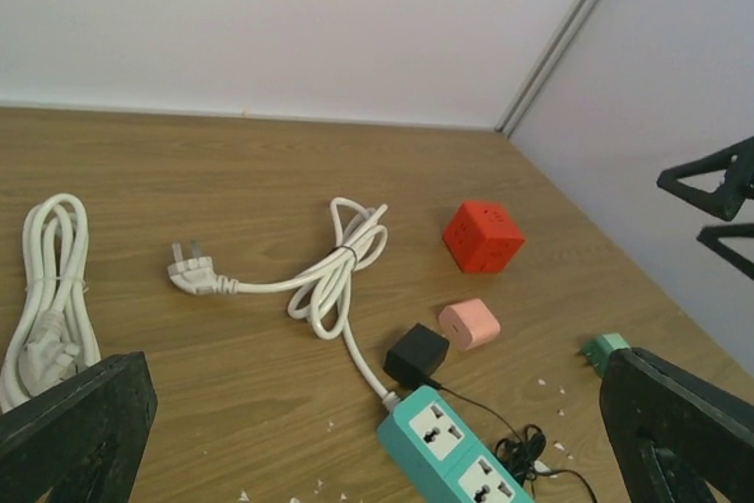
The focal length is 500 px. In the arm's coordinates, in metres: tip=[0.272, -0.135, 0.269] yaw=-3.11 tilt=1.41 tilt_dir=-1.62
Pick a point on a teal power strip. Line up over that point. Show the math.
Teal power strip: at (448, 465)
Spot straight below the gripper: below the image
Gap right in the image ~ 0.152 m
Gap up in the image ~ 0.116 m
Image right, in the arm's axes = (cos(yaw), sin(yaw)) = (cos(-3.11), sin(-3.11)) = (-1.000, -0.032)
Image up, in the arm's axes = (-sin(yaw), cos(yaw)) = (0.032, -1.000)
Move = gap right * image right + gap up * image up = 0.152 * (-1.000, -0.032) + 0.116 * (0.032, -1.000) = (-0.148, -0.121) m
New position = tip + move = (0.272, -0.135) + (-0.148, -0.121) = (0.124, -0.256) m
Distance to move = sqrt((-0.148)**2 + (-0.121)**2) = 0.191 m
Lined up to begin with (within 0.02 m)? 0.191 >= 0.02, so no
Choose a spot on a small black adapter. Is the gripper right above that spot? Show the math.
Small black adapter: at (418, 353)
Spot straight below the gripper: below the image
Gap right in the image ~ 0.136 m
Gap up in the image ~ 0.205 m
Image right, in the arm's axes = (cos(yaw), sin(yaw)) = (cos(-3.11), sin(-3.11)) = (-1.000, -0.032)
Image up, in the arm's axes = (-sin(yaw), cos(yaw)) = (0.032, -1.000)
Move = gap right * image right + gap up * image up = 0.136 * (-1.000, -0.032) + 0.205 * (0.032, -1.000) = (-0.129, -0.209) m
New position = tip + move = (0.272, -0.135) + (-0.129, -0.209) = (0.143, -0.344) m
Distance to move = sqrt((-0.129)**2 + (-0.209)**2) = 0.246 m
Lined up (within 0.02 m)? 0.246 >= 0.02, so no
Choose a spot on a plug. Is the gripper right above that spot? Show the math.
Plug: at (191, 274)
Spot straight below the gripper: below the image
Gap right in the image ~ -0.056 m
Gap up in the image ~ 0.229 m
Image right, in the arm's axes = (cos(yaw), sin(yaw)) = (cos(-3.11), sin(-3.11)) = (-1.000, -0.032)
Image up, in the arm's axes = (-sin(yaw), cos(yaw)) = (0.032, -1.000)
Move = gap right * image right + gap up * image up = -0.056 * (-1.000, -0.032) + 0.229 * (0.032, -1.000) = (0.063, -0.227) m
New position = tip + move = (0.272, -0.135) + (0.063, -0.227) = (0.335, -0.362) m
Distance to move = sqrt(0.063**2 + (-0.227)**2) = 0.236 m
Lined up (within 0.02 m)? 0.236 >= 0.02, so no
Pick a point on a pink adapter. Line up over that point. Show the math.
Pink adapter: at (469, 324)
Spot straight below the gripper: below the image
Gap right in the image ~ 0.193 m
Gap up in the image ~ 0.255 m
Image right, in the arm's axes = (cos(yaw), sin(yaw)) = (cos(-3.11), sin(-3.11)) = (-1.000, -0.032)
Image up, in the arm's axes = (-sin(yaw), cos(yaw)) = (0.032, -1.000)
Move = gap right * image right + gap up * image up = 0.193 * (-1.000, -0.032) + 0.255 * (0.032, -1.000) = (-0.185, -0.261) m
New position = tip + move = (0.272, -0.135) + (-0.185, -0.261) = (0.087, -0.396) m
Distance to move = sqrt((-0.185)**2 + (-0.261)**2) = 0.320 m
Lined up to begin with (within 0.02 m)? 0.320 >= 0.02, so no
